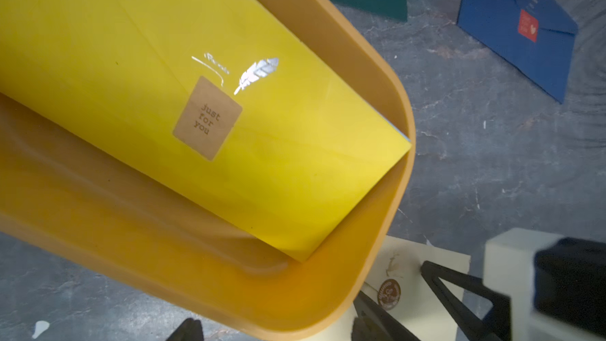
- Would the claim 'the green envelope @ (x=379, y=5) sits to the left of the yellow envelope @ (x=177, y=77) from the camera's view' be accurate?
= no
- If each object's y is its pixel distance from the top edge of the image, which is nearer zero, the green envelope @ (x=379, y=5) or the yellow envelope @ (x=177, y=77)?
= the green envelope
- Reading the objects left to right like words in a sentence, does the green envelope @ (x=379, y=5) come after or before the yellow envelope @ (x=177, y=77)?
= after
